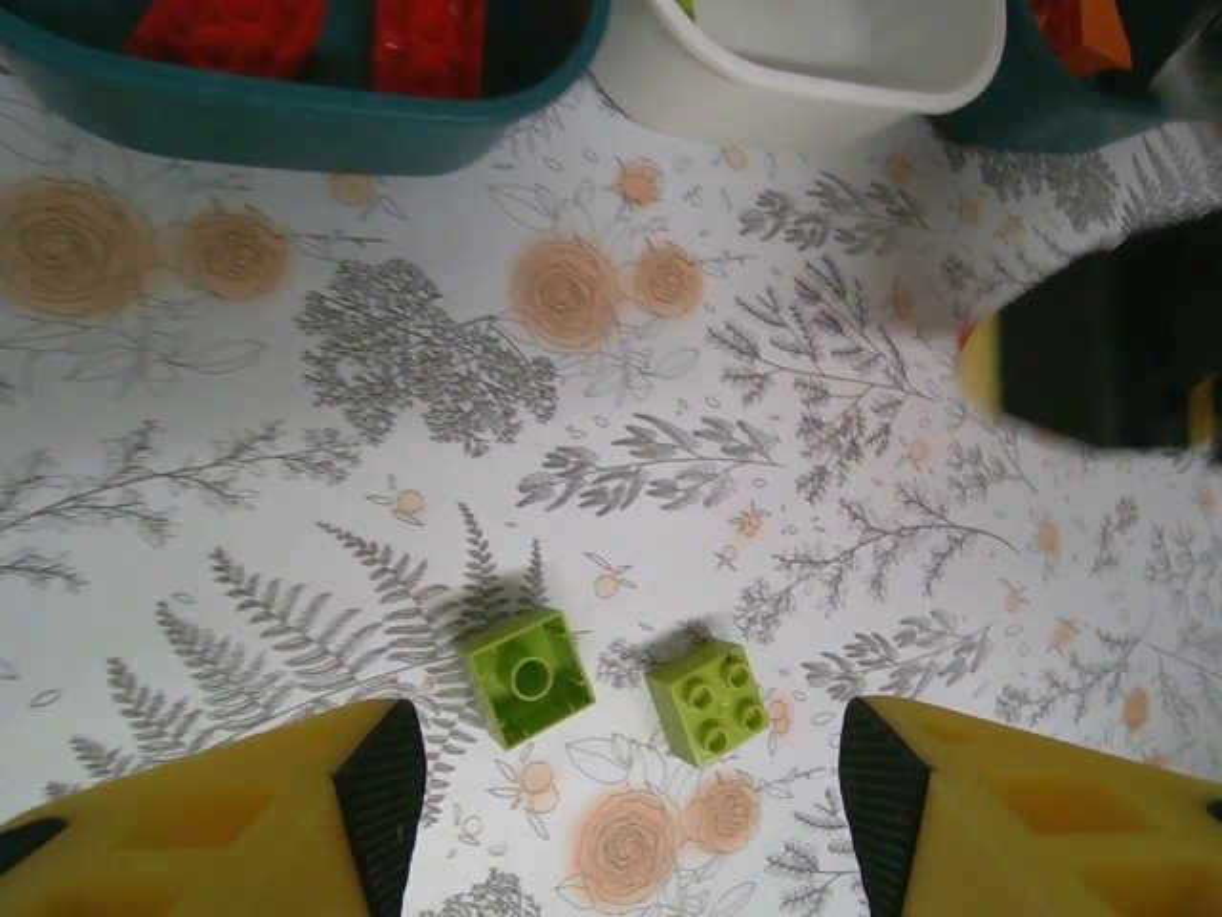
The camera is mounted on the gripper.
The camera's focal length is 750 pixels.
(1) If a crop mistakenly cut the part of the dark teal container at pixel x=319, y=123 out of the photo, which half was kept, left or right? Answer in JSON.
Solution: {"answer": "right"}
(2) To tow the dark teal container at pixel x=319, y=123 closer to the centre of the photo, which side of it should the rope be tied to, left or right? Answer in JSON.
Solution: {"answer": "right"}
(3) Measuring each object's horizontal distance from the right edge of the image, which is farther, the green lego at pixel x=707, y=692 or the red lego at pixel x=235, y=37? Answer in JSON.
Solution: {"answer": "the red lego"}
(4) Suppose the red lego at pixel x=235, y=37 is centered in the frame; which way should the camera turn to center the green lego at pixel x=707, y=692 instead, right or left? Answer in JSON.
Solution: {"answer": "right"}
